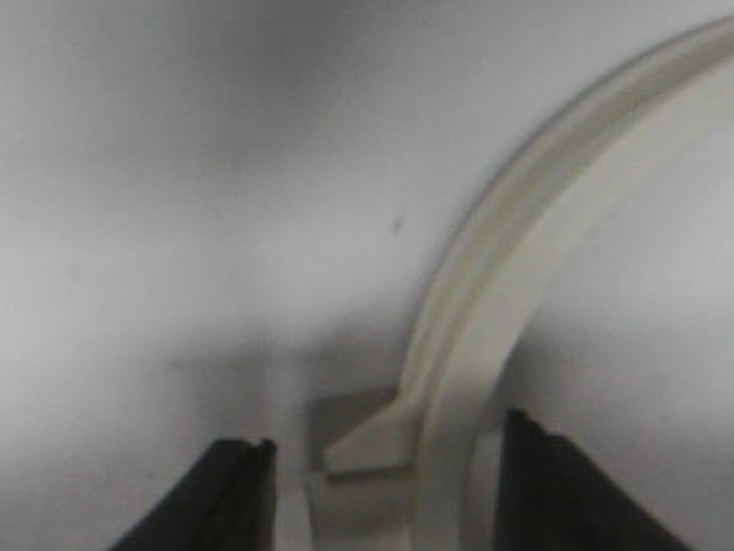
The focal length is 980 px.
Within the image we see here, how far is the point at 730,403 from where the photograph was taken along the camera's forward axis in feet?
0.485

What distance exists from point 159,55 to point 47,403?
0.155ft

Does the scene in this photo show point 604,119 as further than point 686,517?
No

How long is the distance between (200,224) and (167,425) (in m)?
0.028

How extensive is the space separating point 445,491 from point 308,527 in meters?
0.024

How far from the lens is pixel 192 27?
0.125 metres

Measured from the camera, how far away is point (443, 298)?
12.9 cm

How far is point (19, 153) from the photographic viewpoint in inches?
4.88

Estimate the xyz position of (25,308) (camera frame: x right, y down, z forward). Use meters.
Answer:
(-0.044, 0.004, 0.127)

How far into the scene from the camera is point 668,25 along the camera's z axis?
0.135 m

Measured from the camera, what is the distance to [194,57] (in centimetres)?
12.5

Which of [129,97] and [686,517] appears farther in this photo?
[686,517]

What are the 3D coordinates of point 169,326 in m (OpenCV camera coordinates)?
(-0.026, 0.007, 0.131)

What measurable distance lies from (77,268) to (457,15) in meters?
0.059

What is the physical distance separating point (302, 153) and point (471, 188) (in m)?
0.024

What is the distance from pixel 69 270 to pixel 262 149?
0.029 meters

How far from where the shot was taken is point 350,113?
0.130m

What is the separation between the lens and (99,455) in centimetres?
13.2

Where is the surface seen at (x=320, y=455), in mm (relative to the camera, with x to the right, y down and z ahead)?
(-6, 25, 138)

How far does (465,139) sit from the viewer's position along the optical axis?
133mm
